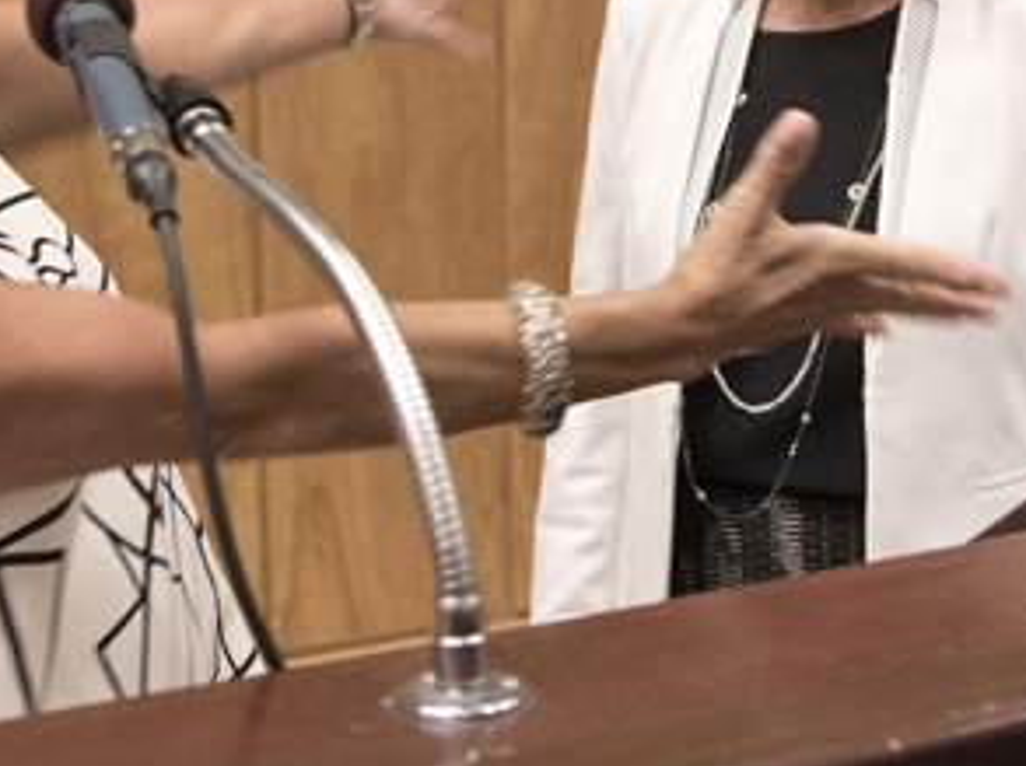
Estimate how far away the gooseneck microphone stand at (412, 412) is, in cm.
89.9
